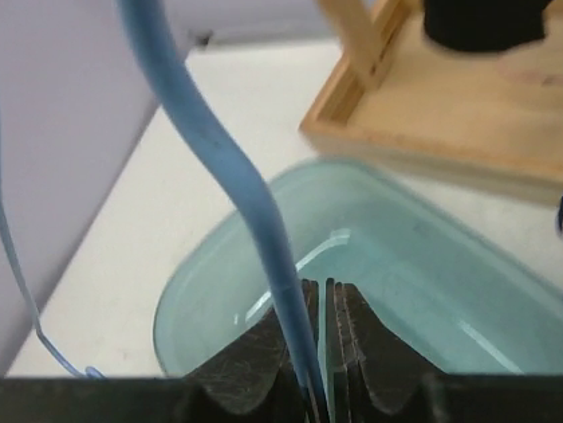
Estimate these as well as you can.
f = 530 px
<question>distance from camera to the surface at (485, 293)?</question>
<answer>43.1 cm.</answer>
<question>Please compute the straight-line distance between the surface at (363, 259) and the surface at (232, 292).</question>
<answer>13.5 cm.</answer>
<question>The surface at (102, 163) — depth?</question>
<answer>78.6 cm.</answer>
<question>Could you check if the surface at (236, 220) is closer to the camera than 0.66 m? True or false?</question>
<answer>True.</answer>
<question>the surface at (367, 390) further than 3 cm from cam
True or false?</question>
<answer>True.</answer>
